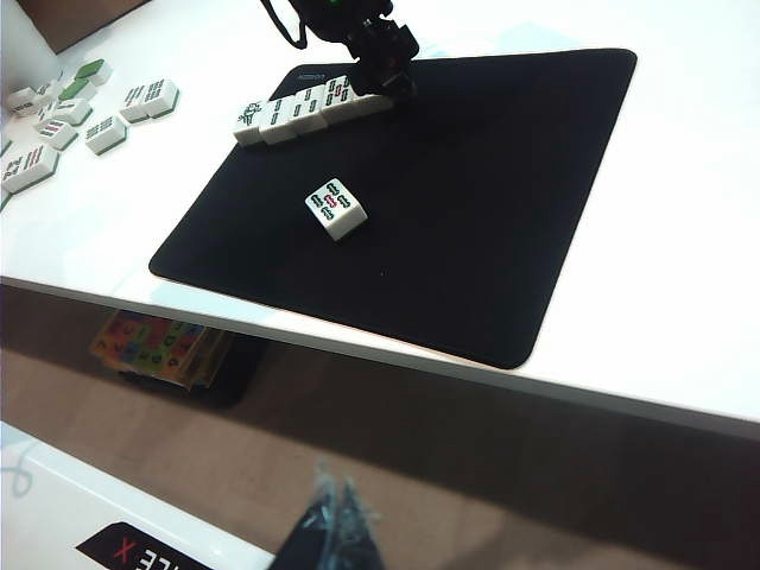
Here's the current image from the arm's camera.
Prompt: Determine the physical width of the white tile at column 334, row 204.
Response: 0.032 meters

